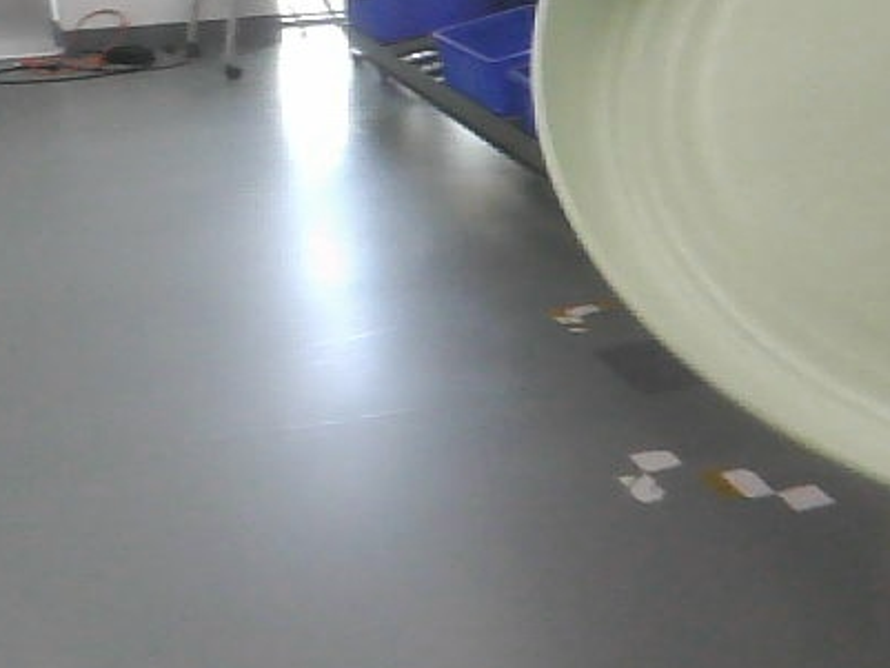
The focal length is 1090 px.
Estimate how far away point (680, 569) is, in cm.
147.6
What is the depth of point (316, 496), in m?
1.656
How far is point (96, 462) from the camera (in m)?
1.759
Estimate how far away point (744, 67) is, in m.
0.262
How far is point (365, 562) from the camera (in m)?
1.508
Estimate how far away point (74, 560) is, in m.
1.528
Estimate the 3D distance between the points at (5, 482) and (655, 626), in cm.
99.3
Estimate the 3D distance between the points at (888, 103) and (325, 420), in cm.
165.9
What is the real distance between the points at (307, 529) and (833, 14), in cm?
137.8
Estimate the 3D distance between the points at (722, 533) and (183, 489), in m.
0.804
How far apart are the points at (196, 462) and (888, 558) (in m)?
1.025
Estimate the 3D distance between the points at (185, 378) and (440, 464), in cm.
55.1
